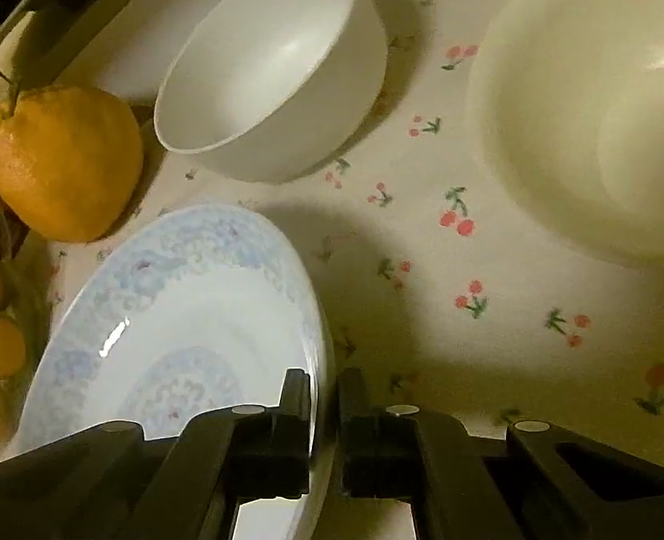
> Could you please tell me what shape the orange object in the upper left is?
Roughly round
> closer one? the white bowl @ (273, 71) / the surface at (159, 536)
The surface at (159, 536).
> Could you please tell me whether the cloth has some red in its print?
Yes, it does
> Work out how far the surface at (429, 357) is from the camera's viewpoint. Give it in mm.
179 millimetres.
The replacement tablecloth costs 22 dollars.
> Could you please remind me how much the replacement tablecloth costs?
22 dollars
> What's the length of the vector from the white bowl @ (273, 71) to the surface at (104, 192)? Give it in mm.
111 millimetres.
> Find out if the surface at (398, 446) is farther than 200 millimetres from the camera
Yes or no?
No.
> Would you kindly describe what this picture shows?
A dark gripper is at the edge of a white plate with a blue floral pattern, with two pale bowls and an orange fruit nearby on a cherry-print cloth.
